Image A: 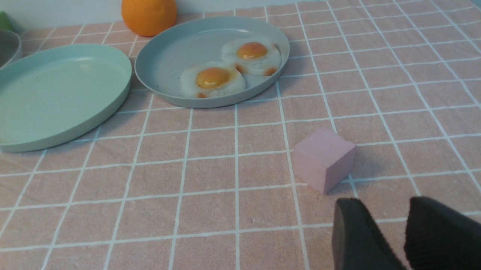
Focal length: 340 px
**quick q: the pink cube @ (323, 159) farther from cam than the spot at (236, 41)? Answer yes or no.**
no

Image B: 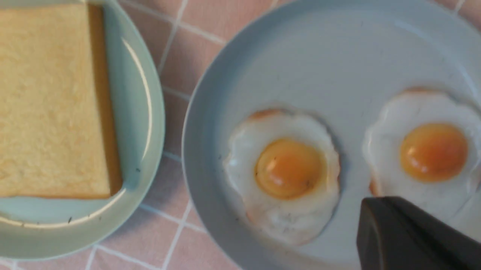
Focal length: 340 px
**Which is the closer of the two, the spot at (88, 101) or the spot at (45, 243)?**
spot at (88, 101)

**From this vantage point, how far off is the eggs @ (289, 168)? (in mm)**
207

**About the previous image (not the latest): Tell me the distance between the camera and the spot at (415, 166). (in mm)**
283

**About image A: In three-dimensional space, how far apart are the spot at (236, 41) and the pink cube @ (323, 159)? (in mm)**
255

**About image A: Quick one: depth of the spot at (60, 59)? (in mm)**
461

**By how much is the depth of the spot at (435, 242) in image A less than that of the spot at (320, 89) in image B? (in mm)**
112

